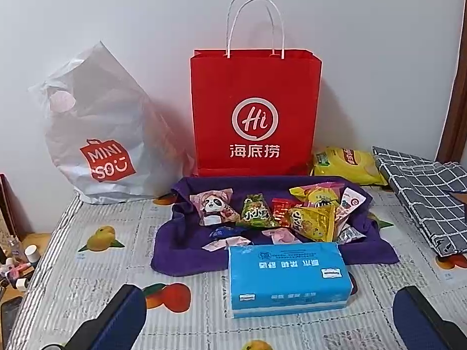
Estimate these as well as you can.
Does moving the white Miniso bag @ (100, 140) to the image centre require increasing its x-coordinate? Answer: Yes.
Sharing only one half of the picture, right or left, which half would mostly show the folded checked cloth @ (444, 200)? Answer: Right.
